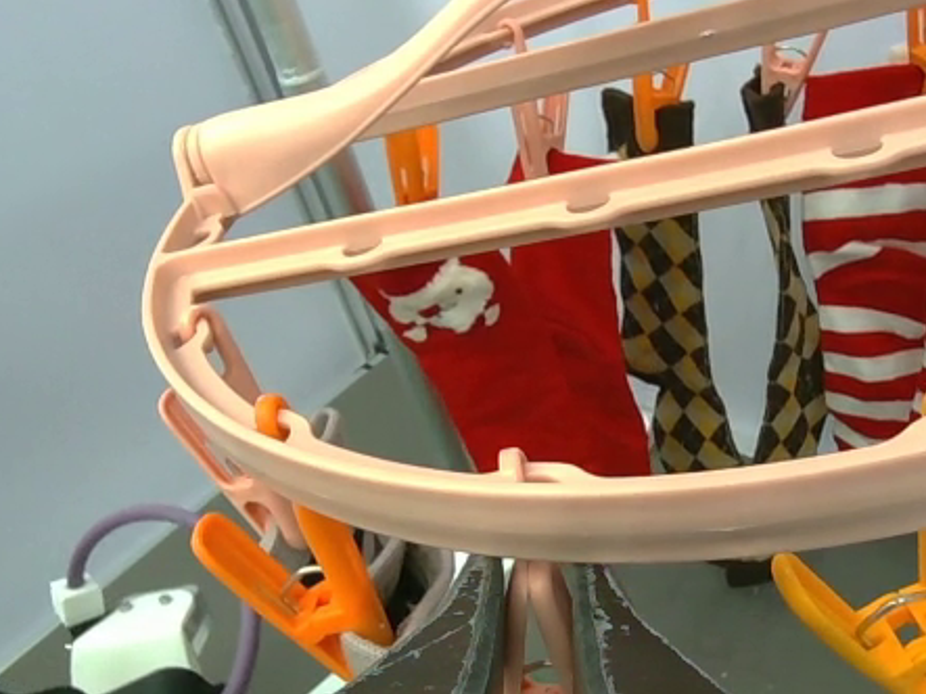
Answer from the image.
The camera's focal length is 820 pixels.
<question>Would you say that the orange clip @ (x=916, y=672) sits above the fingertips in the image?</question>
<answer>no</answer>
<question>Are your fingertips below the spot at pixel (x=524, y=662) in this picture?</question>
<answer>no</answer>
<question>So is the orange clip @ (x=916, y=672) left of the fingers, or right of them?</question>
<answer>right</answer>
